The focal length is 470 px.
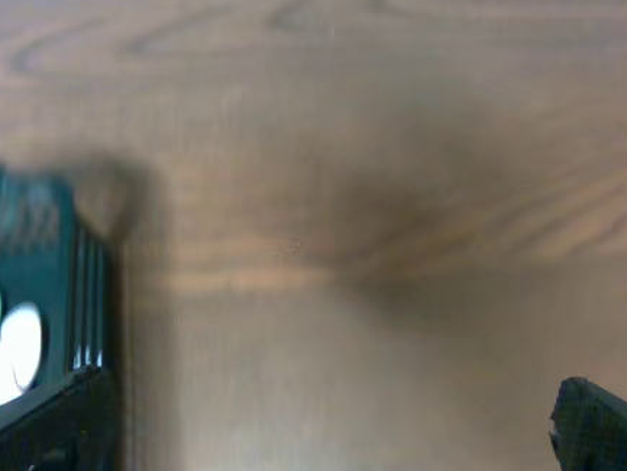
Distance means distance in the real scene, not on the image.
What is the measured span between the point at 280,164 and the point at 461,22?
0.718ft

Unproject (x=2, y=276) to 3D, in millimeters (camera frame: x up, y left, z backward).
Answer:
(-30, 229, -352)

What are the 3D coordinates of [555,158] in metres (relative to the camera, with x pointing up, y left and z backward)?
(0.061, -0.192, -0.364)

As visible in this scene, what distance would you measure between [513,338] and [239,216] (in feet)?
0.708

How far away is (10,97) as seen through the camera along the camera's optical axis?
0.426 metres

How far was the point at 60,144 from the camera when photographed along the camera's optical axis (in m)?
0.403

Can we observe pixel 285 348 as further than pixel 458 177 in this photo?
No

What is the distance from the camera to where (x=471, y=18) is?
427mm

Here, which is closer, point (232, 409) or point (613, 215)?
point (232, 409)

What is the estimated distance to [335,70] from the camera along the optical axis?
16.30 inches

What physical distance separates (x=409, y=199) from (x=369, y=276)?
0.069 m

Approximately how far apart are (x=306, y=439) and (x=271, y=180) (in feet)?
0.629

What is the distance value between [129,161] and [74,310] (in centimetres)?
15.7

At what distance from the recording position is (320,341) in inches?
12.68

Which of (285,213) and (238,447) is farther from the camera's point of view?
(285,213)

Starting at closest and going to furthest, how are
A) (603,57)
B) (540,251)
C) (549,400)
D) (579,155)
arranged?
(549,400), (540,251), (579,155), (603,57)

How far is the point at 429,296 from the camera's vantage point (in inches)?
12.94

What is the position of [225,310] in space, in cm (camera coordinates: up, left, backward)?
(-5.3, 6.2, -33.6)

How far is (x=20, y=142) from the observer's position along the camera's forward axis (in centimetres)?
40.6

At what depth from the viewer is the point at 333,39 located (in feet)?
1.403

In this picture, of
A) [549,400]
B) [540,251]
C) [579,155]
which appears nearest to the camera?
[549,400]

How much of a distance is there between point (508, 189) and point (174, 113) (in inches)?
11.14

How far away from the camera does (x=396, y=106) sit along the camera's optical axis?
0.394 metres
